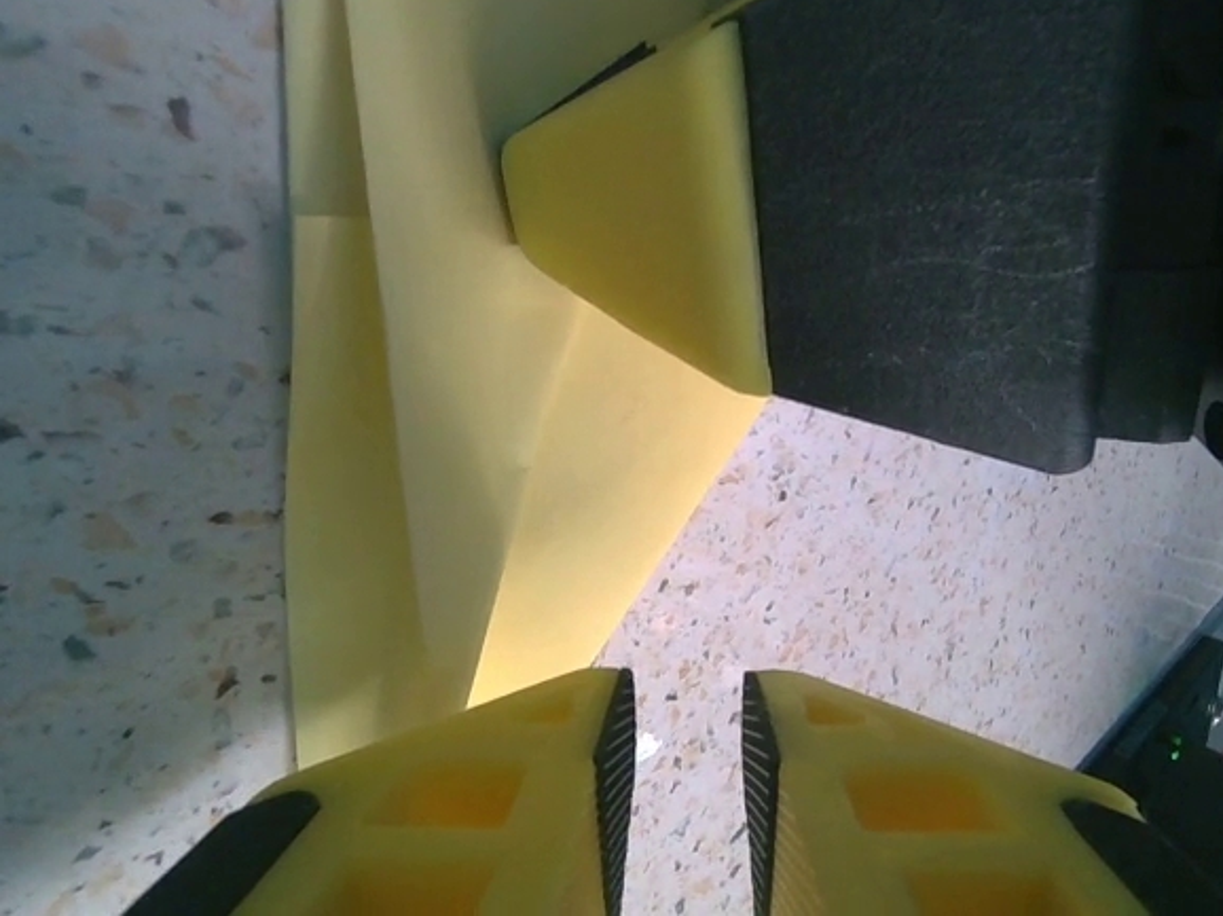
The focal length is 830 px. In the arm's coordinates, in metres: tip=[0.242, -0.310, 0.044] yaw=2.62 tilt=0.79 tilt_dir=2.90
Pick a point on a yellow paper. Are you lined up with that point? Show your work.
Yellow paper: at (538, 451)
Spot straight below the gripper: (522, 602)
Gap right in the image ≈ 0.004 m
Gap up in the image ≈ 0.022 m
Image right, in the arm's axes = (cos(yaw), sin(yaw)) = (cos(2.62), sin(2.62)) = (-0.867, 0.498)
Image up, in the arm's axes = (-sin(yaw), cos(yaw)) = (-0.498, -0.867)
Move = gap right × image right + gap up × image up = 0.004 × (-0.867, 0.498) + 0.022 × (-0.498, -0.867) = (-0.014, -0.017) m
Target = tip + move = (0.242, -0.310) + (-0.014, -0.017) = (0.228, -0.327) m
Length of the move = √((-0.014)² + (-0.017)²) = 0.022 m
Lined up (within 0.02 m)? 0.022 ≥ 0.02, so no
